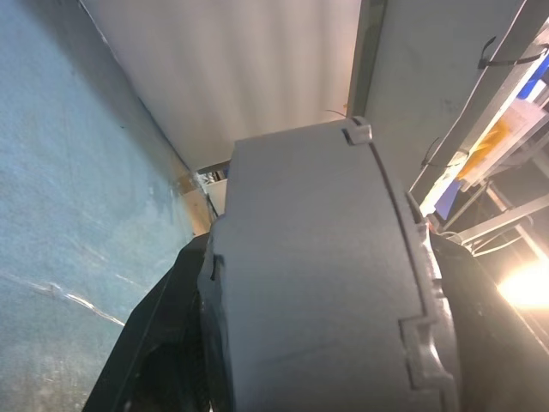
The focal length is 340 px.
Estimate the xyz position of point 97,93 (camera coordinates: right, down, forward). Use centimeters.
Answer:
(-22.6, -14.6, 42.4)

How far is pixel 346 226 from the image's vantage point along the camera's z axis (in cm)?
6.3

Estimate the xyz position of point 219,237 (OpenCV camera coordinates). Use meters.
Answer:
(-0.010, 0.005, 0.063)

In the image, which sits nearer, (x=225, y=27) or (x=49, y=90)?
(x=49, y=90)

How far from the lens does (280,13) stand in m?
0.620

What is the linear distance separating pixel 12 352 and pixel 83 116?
26.8 cm

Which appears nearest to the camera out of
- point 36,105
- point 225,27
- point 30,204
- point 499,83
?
point 30,204

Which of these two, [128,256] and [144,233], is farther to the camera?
[144,233]

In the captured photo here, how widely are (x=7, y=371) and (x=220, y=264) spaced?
0.400 ft

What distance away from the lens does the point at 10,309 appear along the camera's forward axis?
14.0 cm

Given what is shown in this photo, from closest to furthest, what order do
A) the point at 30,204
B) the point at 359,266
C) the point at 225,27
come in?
the point at 359,266 < the point at 30,204 < the point at 225,27

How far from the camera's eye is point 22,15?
299mm

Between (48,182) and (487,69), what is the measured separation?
1.335 feet

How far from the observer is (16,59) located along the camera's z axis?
25.0 centimetres

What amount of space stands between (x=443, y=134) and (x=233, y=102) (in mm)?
485

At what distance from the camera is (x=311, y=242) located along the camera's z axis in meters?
0.062

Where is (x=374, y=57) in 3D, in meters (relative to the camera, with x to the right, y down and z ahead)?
(0.190, -0.289, 0.644)

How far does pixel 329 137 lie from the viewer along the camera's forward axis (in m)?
0.076

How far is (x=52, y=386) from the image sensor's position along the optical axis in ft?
0.469

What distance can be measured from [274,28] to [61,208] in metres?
0.568

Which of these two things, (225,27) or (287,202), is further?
(225,27)

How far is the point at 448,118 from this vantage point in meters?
0.437

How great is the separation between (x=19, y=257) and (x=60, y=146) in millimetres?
129
